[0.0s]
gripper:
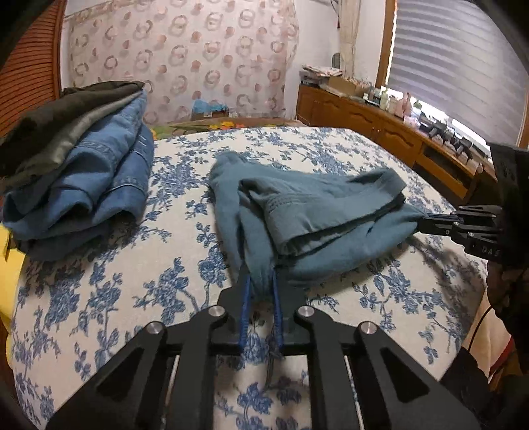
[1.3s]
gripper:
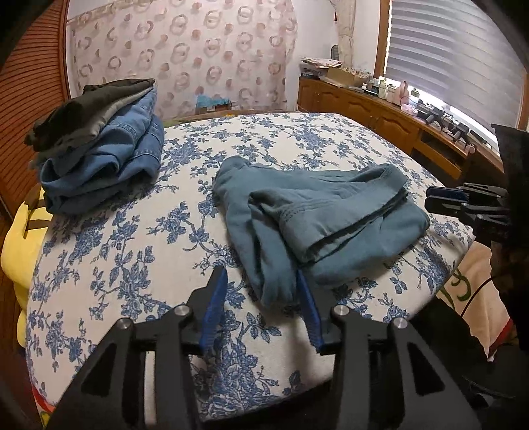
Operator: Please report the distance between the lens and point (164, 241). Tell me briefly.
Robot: About 17.1 cm from the camera.
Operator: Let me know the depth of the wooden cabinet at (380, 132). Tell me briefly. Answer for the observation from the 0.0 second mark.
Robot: About 121.9 cm from the camera.
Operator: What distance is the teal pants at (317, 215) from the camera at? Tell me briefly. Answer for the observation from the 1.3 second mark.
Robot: I'd say 13.7 cm.
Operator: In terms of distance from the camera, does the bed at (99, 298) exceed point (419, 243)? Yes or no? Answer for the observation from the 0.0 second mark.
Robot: No
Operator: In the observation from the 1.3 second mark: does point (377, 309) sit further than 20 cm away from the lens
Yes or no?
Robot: No
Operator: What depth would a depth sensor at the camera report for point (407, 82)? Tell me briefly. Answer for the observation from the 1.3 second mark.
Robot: Point (407, 82) sits about 114.8 cm away.
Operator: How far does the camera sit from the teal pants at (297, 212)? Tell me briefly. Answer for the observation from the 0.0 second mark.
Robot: I'd say 13.6 cm.
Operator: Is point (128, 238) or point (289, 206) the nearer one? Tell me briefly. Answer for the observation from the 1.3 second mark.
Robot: It's point (289, 206).
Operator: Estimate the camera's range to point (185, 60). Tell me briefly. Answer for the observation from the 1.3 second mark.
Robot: It's roughly 138.3 cm from the lens.
